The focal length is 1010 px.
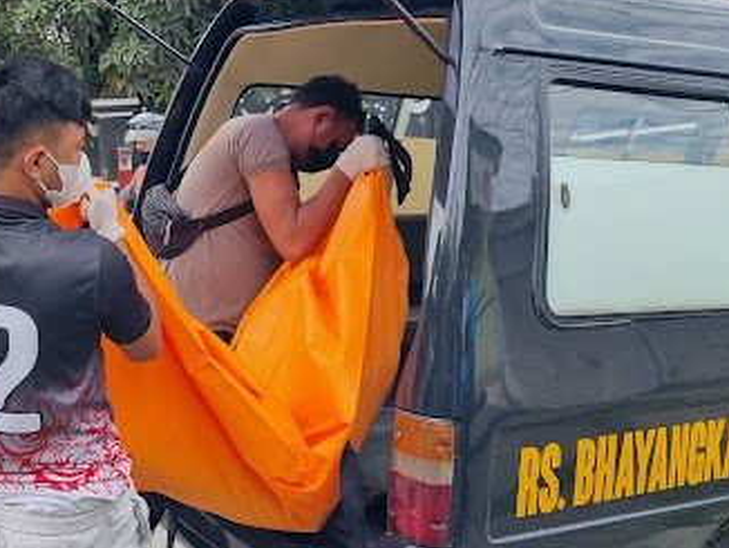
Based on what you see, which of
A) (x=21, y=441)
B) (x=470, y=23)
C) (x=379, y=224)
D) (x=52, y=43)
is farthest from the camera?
(x=52, y=43)

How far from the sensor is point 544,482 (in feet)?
7.65

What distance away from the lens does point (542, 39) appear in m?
2.33

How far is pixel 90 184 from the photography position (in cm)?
207

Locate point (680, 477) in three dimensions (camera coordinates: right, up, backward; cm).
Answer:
(76, -49, -255)

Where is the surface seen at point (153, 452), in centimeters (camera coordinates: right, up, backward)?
(-53, -45, -254)

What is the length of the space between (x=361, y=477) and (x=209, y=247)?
2.97 feet

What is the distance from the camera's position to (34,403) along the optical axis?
6.09ft

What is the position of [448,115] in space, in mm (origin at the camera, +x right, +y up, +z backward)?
(186, 356, -2273)

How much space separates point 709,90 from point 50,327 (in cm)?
174

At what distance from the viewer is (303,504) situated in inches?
98.3

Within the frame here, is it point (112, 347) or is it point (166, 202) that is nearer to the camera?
point (112, 347)

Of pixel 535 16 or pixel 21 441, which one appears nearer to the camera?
pixel 21 441

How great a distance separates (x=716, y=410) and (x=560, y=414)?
0.50 meters

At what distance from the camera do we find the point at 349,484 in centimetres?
254

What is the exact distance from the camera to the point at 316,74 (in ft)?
11.9

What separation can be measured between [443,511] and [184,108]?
2030 mm

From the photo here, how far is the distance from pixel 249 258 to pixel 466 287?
1065 mm

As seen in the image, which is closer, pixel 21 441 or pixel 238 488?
pixel 21 441

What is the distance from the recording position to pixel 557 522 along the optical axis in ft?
7.78

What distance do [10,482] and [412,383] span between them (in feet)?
2.84

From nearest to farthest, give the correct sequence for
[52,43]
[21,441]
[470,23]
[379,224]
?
[21,441], [470,23], [379,224], [52,43]

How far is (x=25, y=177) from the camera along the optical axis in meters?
1.88
